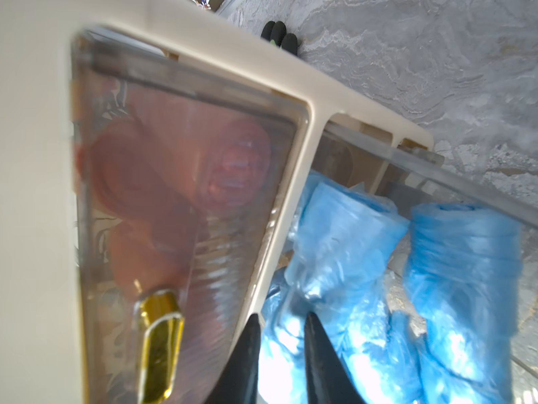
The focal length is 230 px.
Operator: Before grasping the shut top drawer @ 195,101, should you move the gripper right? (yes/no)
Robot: No
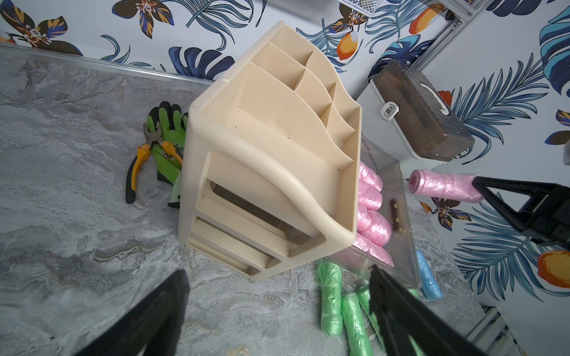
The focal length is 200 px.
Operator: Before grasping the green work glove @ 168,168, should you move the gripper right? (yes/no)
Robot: No
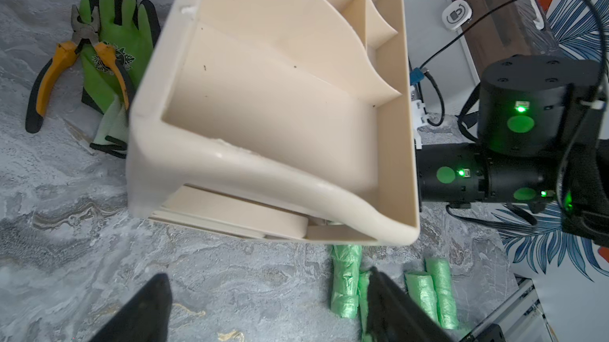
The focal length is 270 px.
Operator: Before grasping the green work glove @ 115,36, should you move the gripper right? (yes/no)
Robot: No
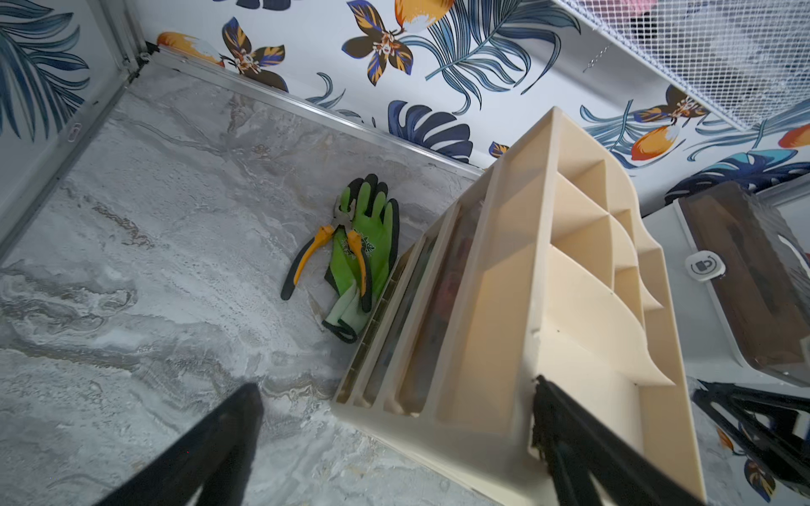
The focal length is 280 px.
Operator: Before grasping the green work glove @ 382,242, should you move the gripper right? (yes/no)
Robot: No
